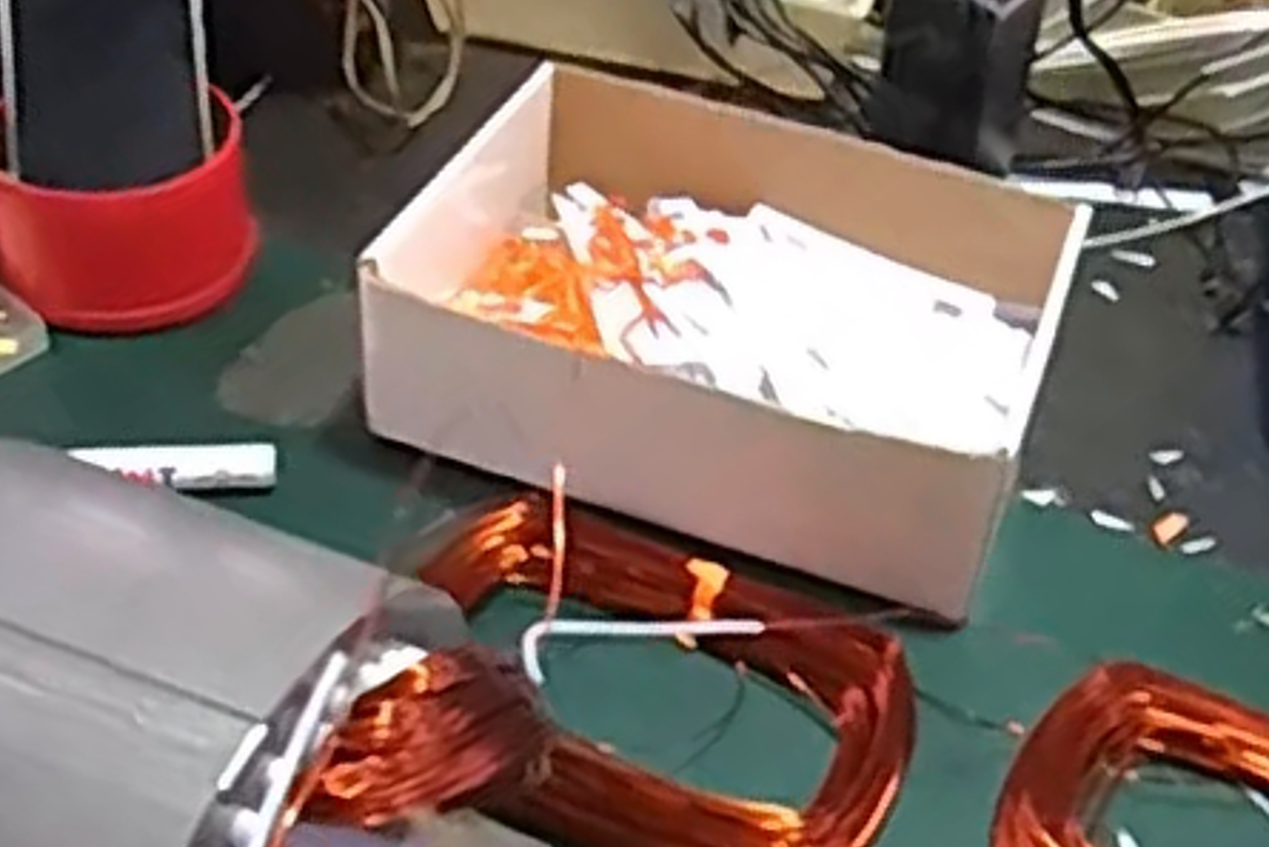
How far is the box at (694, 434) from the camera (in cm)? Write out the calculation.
Endpoints: (360, 256), (1019, 471)
Real size ~ 27.6 cm
Size in pixels = sqrt((1019 - 360)**2 + (471 - 256)**2) = 693 px
Focal length ~ 1680 px
Distance = focal length * real size / size in pixels = 1680 * 27.6 / 693 = 66.9 cm
